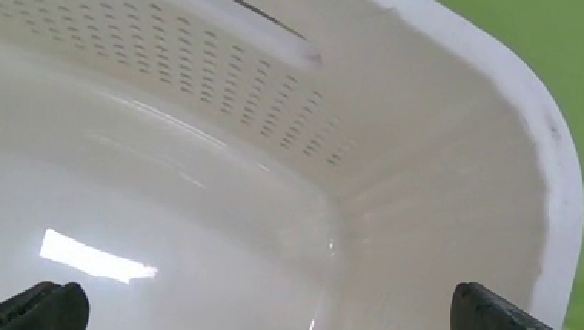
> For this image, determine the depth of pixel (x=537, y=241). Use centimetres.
The camera is 15.7 cm from pixel (x=537, y=241).
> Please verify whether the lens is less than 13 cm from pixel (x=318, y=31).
No
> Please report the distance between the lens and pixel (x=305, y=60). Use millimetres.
220 mm from the camera.
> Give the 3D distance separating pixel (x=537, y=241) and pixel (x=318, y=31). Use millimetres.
Approximately 82 mm.
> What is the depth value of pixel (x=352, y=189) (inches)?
Approximately 12.4 in.
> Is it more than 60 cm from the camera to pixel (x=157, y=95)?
No
